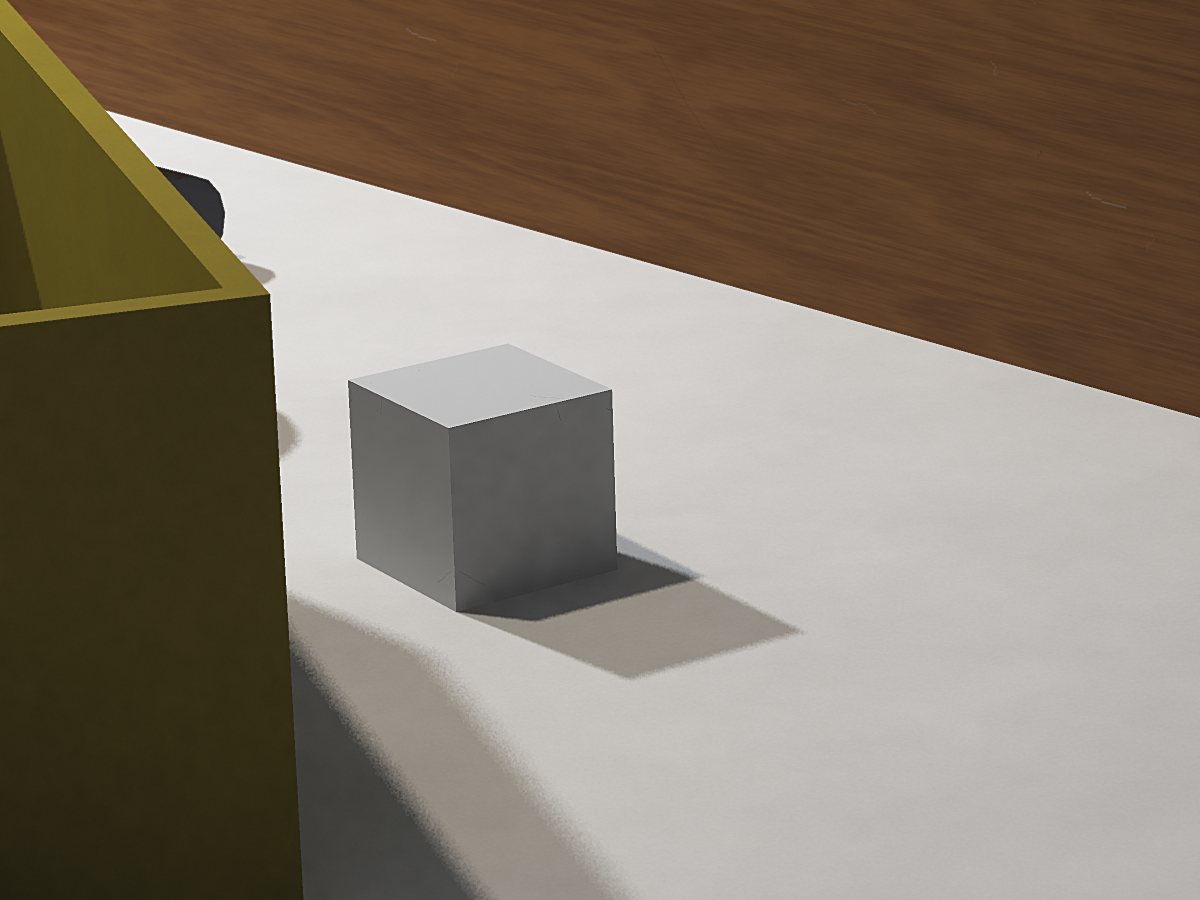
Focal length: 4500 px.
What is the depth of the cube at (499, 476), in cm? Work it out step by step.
Real size ≈ 5.9 cm
Opposite edges: (353, 483), (614, 471)
Size in the image = √((614 - 353)² + (483 - 471)²) = 261 px
Depth = focal length · real size / size in the image = 4500 · 5.9 / 261 = 101.7 cm
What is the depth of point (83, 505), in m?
0.787
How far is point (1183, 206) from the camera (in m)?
1.067
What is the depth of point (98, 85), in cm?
138.6
